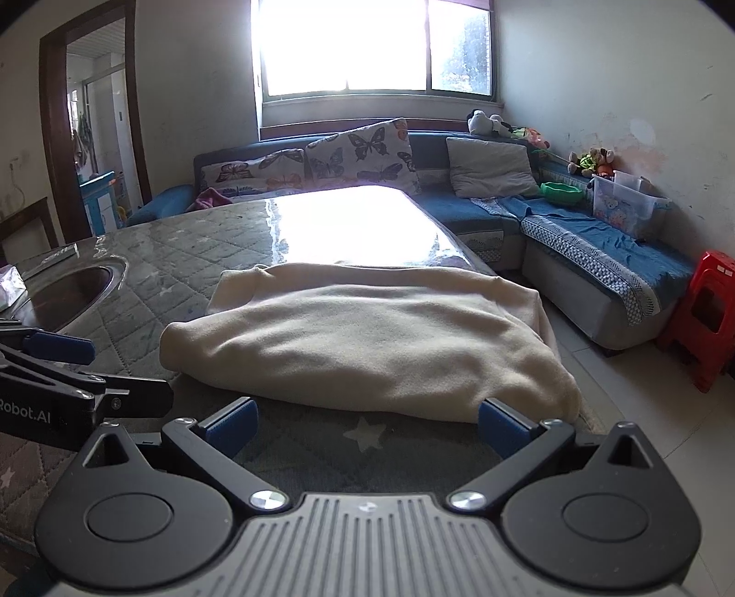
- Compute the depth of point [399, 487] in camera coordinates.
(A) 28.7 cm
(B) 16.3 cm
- B
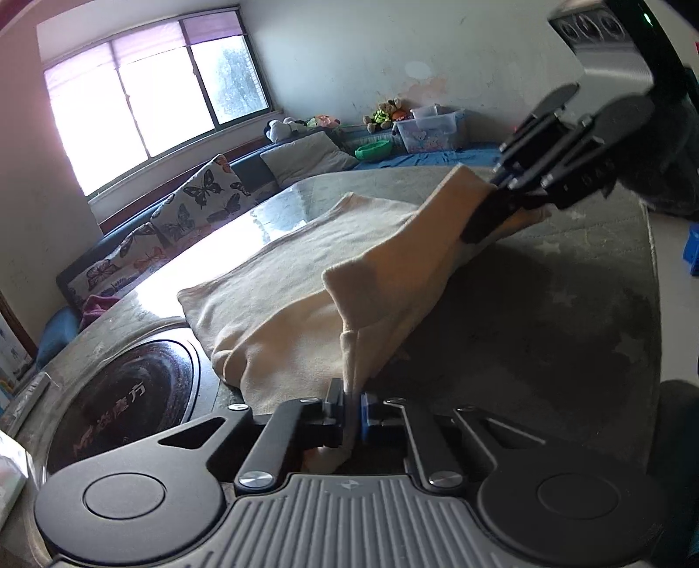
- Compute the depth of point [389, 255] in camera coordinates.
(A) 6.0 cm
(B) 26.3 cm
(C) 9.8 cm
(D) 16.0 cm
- D
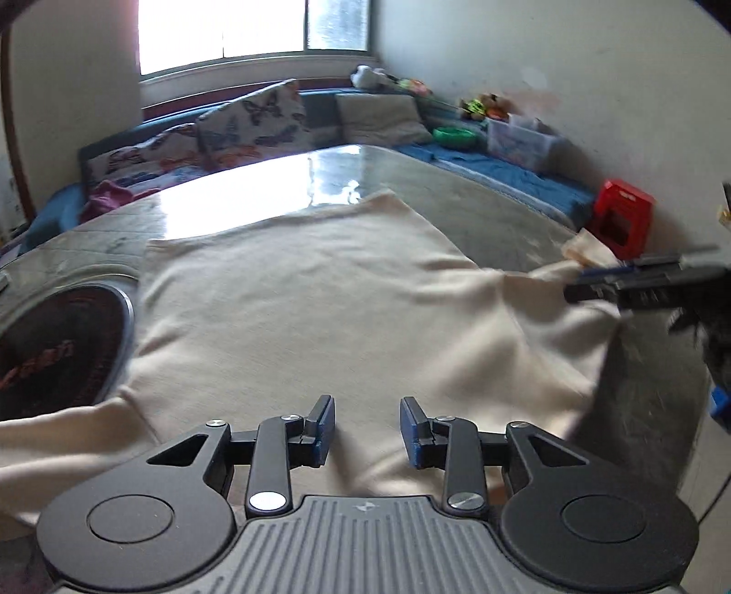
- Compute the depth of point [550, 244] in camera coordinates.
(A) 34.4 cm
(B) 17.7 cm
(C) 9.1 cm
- A
